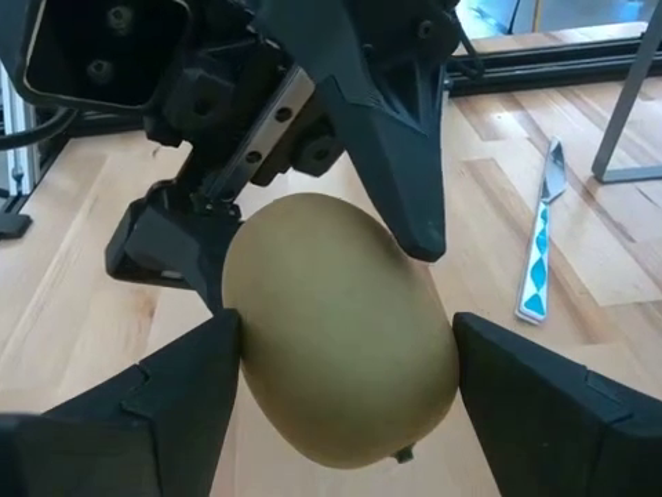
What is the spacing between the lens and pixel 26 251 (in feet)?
1.129

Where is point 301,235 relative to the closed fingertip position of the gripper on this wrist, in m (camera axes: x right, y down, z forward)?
(-0.013, -0.022, -0.009)

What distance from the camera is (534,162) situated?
0.397 metres

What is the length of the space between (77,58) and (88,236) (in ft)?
0.842

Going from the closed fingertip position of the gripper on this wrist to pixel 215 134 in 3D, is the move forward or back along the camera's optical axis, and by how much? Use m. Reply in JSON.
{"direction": "forward", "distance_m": 0.053}

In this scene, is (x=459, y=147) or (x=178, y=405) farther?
(x=459, y=147)

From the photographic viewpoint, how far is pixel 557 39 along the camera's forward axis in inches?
23.43

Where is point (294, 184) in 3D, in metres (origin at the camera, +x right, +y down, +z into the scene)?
(-0.032, -0.056, 0.393)

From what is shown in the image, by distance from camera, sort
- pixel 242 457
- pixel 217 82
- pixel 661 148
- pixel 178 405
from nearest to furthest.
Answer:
pixel 178 405 < pixel 217 82 < pixel 242 457 < pixel 661 148

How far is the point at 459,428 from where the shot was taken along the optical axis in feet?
0.727

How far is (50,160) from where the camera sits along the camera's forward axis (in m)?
0.449

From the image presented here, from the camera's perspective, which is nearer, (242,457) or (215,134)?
(215,134)

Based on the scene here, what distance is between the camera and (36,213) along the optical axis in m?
0.385

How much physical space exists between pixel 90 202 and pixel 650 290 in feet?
1.421

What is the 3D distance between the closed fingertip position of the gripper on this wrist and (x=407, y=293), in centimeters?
1.8

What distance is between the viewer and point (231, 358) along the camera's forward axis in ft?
0.300

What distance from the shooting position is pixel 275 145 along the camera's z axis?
17.0 cm

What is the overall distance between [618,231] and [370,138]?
295mm

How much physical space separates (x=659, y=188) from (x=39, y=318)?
0.469 m

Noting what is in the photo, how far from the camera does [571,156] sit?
399mm

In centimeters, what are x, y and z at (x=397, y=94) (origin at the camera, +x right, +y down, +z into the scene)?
(1.8, -4.1, 12.1)

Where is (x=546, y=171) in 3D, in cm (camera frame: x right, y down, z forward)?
(18.0, -6.4, 37.8)

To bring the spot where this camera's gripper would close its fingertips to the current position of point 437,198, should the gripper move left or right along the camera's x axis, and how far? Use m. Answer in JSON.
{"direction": "right", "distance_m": 0.019}

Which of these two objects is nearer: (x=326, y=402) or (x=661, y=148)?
(x=326, y=402)

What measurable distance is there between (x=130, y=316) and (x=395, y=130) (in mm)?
245

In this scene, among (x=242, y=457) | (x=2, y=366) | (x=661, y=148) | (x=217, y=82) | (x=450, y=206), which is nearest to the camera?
(x=217, y=82)

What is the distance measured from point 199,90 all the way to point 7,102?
38.4 centimetres
